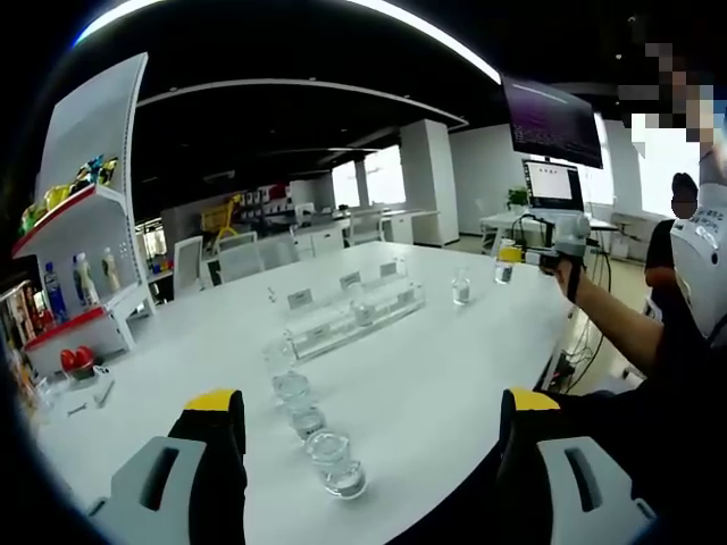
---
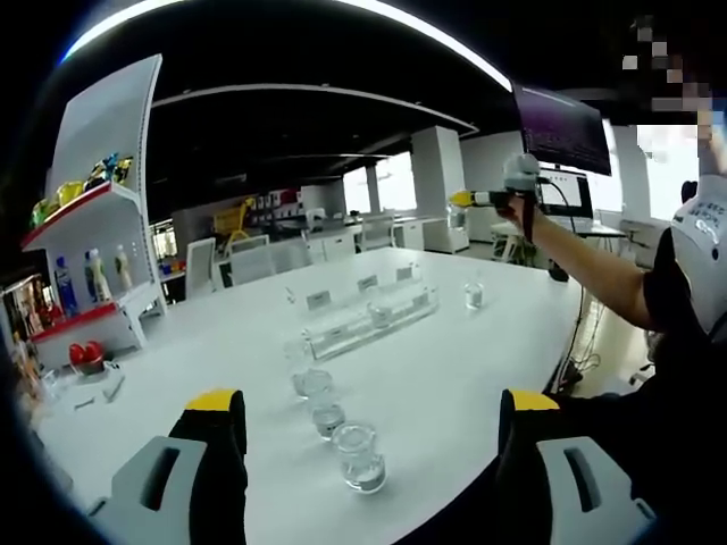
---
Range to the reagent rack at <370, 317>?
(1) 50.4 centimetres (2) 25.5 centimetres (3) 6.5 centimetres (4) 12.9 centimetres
1
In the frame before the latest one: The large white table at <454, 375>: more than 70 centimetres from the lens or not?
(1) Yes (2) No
2
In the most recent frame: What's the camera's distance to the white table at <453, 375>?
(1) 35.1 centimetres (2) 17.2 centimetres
1
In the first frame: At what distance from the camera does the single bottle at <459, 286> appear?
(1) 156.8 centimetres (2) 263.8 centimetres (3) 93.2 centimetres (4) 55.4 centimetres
4
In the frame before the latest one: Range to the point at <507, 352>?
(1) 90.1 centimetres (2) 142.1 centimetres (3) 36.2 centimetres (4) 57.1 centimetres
3
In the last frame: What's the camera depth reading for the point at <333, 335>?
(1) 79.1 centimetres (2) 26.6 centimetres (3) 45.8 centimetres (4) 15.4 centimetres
3
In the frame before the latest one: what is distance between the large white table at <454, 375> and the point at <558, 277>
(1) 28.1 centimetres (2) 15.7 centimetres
1
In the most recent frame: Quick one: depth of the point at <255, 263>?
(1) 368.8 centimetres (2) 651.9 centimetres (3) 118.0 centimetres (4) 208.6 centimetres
3
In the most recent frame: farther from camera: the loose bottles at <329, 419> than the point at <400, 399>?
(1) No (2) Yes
1
